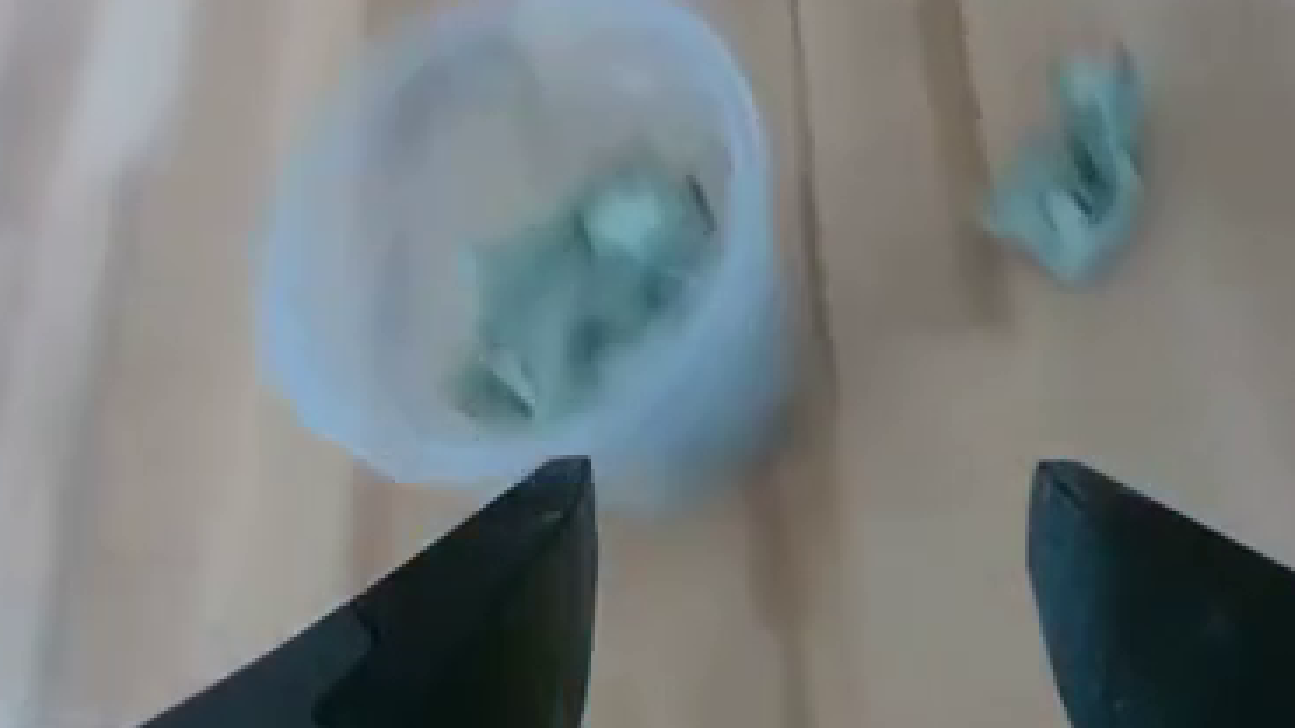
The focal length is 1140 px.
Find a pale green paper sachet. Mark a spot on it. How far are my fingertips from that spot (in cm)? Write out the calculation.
Where the fingertips would meet: pixel (818, 510), depth ≈ 11.0 cm
Pale green paper sachet: pixel (1065, 201), depth ≈ 26.3 cm
Ahead = object depth - fingertip depth = 26.3 - 11.0 = 15.3 cm
Right of the fingertips ≈ 7.2 cm
Down from the fingertips ≈ -4.5 cm
Distance = sqrt(ahead^2 + right^2 + down^2) = sqrt(15.3^2 + 7.2^2 + (-4.5)^2) = 17.5 cm
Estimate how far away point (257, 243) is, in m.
0.347
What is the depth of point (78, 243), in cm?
37.2
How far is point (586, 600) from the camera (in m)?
0.097
